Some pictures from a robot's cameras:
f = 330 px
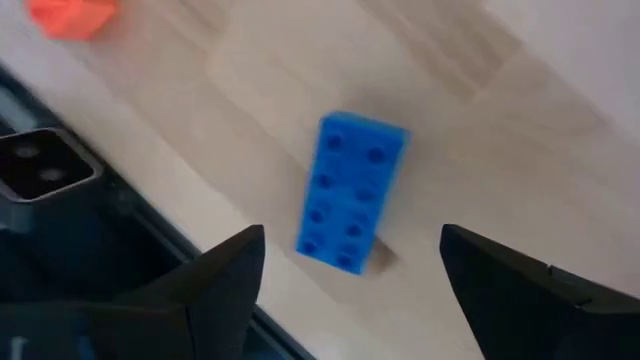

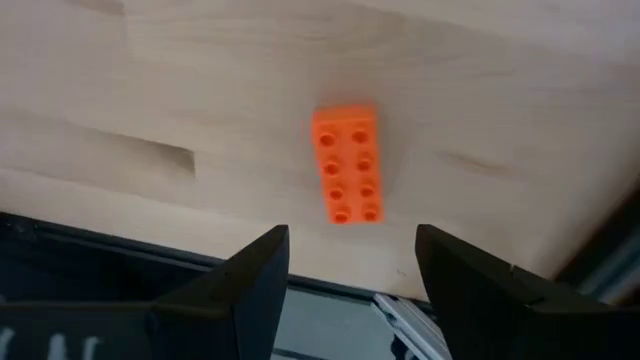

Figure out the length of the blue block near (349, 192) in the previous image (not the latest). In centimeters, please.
6.3 centimeters.
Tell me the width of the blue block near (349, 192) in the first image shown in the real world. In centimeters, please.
3.0 centimeters.
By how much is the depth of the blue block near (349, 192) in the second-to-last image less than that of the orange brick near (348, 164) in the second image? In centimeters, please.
3.6 centimeters.
